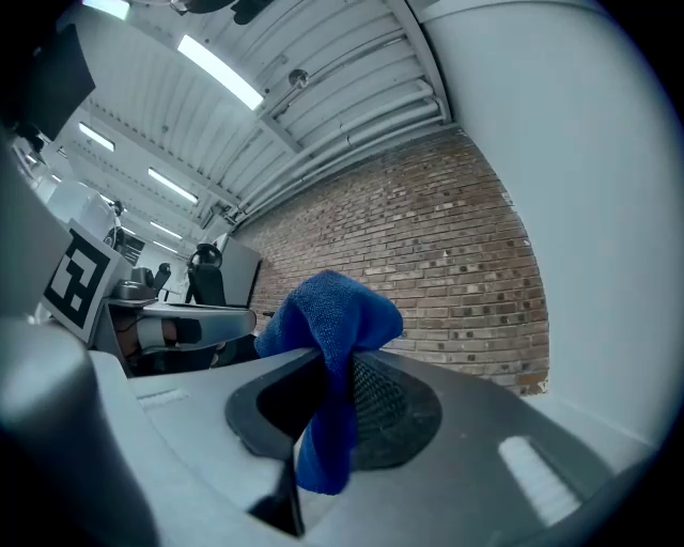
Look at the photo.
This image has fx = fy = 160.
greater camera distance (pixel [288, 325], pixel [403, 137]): pixel [403, 137]
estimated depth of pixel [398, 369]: 69 millimeters
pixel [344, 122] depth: 1437 millimeters
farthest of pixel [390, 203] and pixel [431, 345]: pixel [390, 203]
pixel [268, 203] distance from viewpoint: 2404 millimeters
